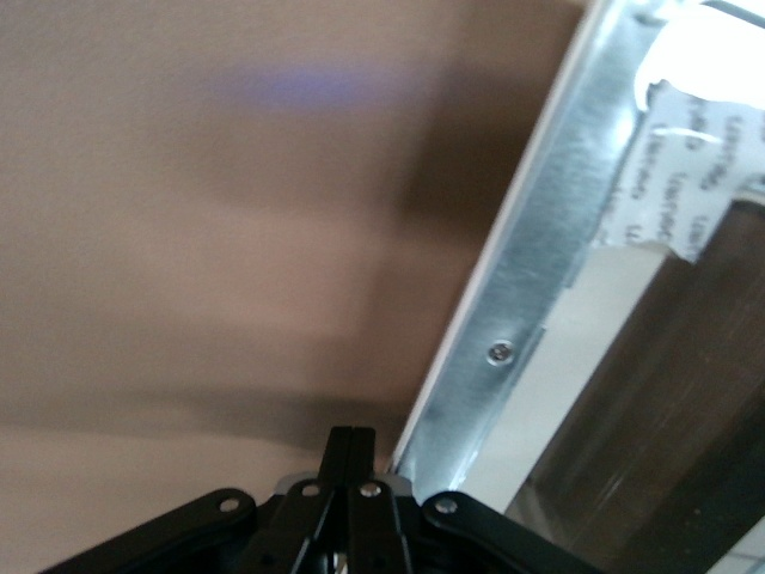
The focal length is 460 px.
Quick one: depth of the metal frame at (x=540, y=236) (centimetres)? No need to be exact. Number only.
10
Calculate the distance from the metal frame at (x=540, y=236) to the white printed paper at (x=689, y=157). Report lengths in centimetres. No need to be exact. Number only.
4
